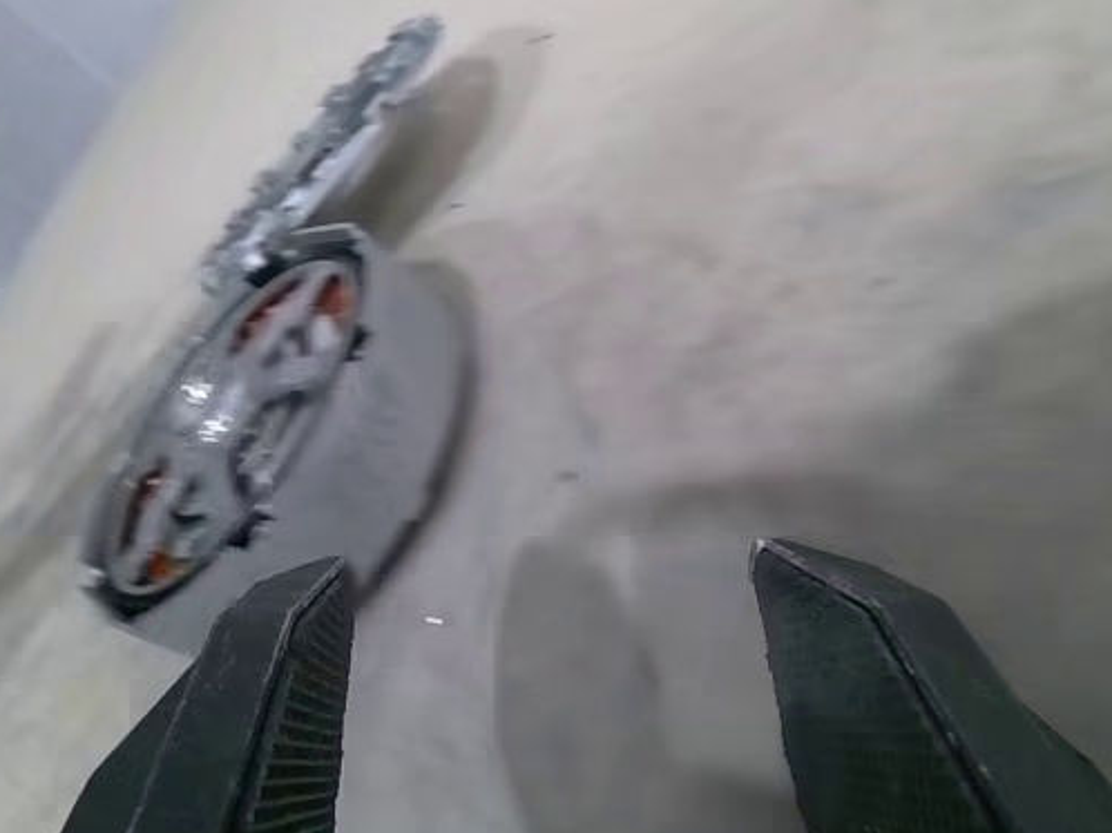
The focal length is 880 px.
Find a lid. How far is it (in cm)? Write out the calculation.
Pixel: (331, 152)
Opposite edges: (210, 294), (438, 20)
Span in the image = sqrt((438 - 210)^2 + (294 - 20)^2) = 356 px
Physical span: about 9.0 cm
Distance from the camera = focal length * physical span / span in the image = 880 * 9.0 / 356 = 22.2 cm
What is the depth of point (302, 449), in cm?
14.7
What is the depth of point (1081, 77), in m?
0.110
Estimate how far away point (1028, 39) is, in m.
0.118
